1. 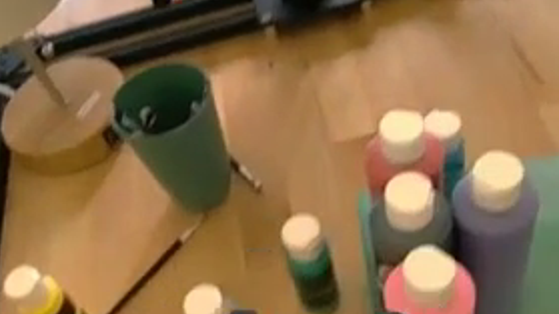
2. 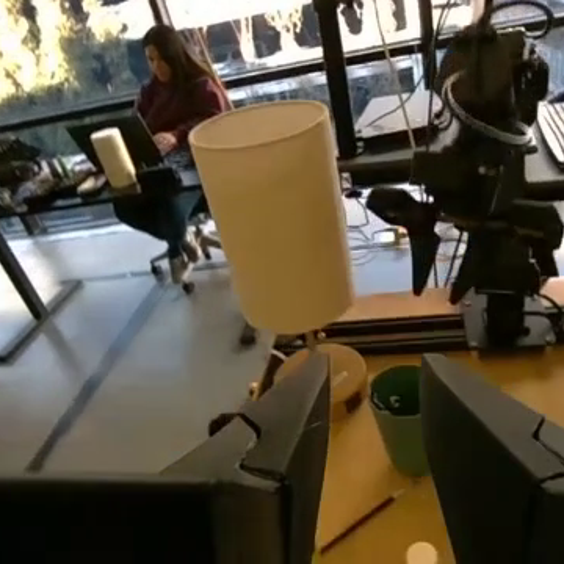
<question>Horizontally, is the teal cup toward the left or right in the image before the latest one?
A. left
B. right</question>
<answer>A. left</answer>
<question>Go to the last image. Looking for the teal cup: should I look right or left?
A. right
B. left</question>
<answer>A. right</answer>
